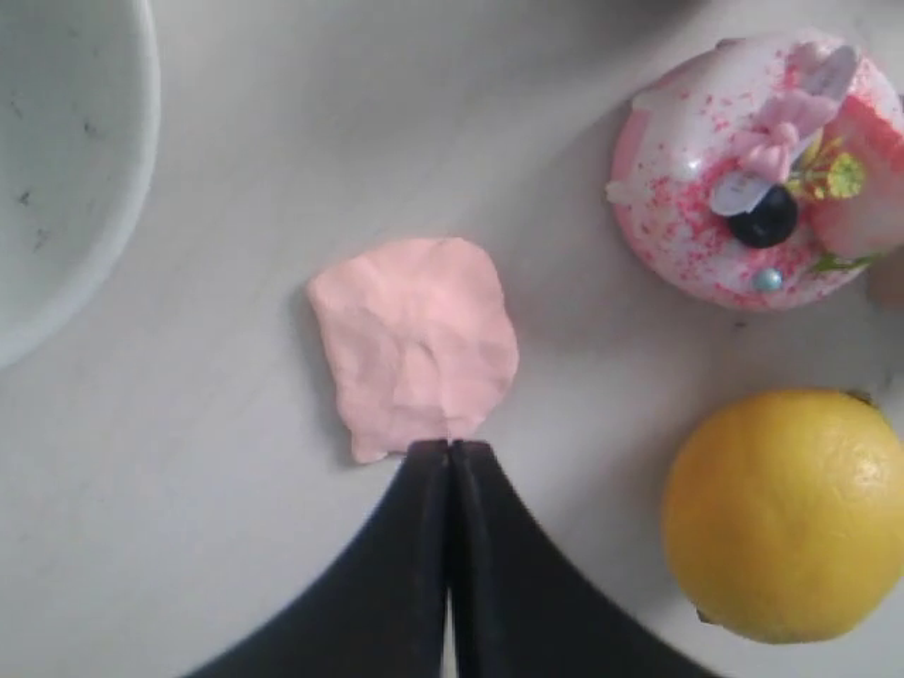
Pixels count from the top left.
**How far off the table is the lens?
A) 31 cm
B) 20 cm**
B)

